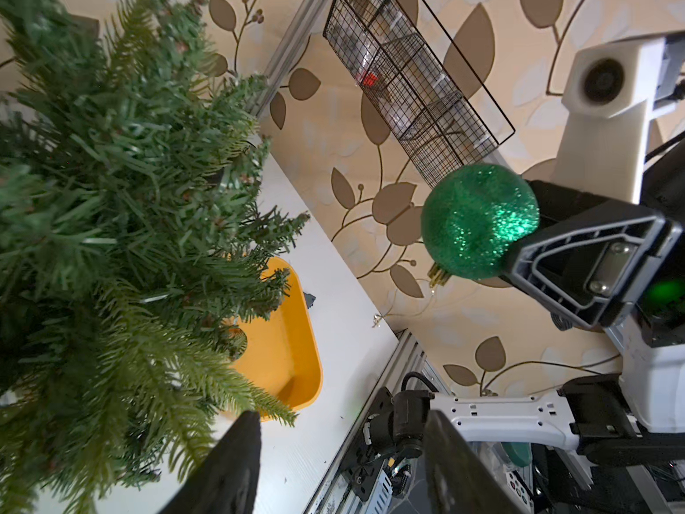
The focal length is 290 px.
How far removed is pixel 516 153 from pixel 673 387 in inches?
16.50

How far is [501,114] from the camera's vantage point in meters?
0.56

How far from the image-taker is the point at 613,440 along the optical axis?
37.1 cm

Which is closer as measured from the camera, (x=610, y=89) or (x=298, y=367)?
(x=610, y=89)

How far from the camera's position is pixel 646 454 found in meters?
0.35

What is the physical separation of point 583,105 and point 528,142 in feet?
1.44

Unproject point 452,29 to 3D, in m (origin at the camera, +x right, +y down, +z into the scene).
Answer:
(0.211, -0.408, 0.563)

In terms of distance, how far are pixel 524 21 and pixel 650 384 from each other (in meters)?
0.55

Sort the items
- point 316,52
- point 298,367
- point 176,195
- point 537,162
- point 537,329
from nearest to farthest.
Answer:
1. point 176,195
2. point 298,367
3. point 537,162
4. point 537,329
5. point 316,52

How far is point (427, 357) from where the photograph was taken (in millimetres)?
824

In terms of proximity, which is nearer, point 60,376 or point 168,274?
point 60,376

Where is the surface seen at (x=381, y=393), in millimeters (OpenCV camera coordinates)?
(82, 273, 625)

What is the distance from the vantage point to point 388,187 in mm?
734

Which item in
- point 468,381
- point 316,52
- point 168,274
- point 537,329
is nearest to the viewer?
point 168,274

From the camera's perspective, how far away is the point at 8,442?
5.61 inches

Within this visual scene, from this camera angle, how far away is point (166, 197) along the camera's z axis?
4.81 inches

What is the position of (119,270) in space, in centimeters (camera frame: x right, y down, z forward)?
(-12.5, 0.7, 16.4)

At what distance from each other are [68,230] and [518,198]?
18.4 centimetres

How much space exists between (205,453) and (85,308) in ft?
0.32

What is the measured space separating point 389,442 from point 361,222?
48.4cm

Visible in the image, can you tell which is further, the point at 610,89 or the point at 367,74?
the point at 367,74

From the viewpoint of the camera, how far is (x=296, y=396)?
474mm

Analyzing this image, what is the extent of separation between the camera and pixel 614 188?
18.2cm
